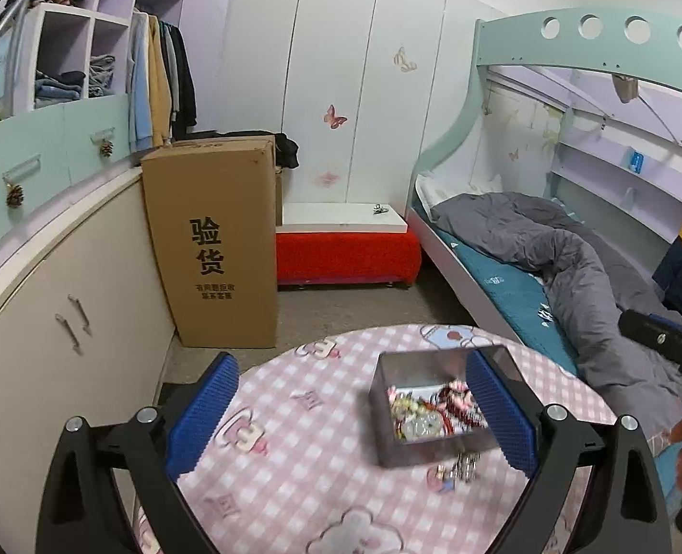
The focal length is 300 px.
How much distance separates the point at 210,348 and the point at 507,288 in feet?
4.137

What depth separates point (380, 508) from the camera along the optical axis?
19.6 centimetres

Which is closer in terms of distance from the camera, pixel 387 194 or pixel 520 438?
pixel 520 438

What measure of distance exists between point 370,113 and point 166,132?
3.387 feet

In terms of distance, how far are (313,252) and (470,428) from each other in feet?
4.015

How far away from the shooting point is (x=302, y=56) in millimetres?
1186

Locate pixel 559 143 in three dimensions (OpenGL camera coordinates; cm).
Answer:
(160.4, 98.1, -158.0)

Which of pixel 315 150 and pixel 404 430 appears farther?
pixel 315 150

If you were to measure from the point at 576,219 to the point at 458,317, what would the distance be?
1.169 metres

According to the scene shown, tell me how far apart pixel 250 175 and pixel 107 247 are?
48.6cm

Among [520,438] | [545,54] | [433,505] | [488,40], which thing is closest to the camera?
[520,438]

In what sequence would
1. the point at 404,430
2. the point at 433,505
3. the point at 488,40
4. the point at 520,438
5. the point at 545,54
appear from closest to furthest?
1. the point at 520,438
2. the point at 433,505
3. the point at 404,430
4. the point at 545,54
5. the point at 488,40

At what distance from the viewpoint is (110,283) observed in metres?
0.650

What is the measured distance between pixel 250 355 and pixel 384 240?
83.2cm

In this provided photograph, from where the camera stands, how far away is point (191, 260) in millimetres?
963

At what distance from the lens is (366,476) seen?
22.2 cm

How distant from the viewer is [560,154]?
5.263ft

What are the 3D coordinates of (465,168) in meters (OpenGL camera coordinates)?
(0.776, 0.676, -1.647)

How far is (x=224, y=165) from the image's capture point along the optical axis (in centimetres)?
80.1

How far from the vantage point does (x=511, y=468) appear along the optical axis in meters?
0.217

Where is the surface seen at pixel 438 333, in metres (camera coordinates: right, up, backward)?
(0.131, -0.077, -0.384)

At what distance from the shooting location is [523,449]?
59 millimetres

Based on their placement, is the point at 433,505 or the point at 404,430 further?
the point at 404,430
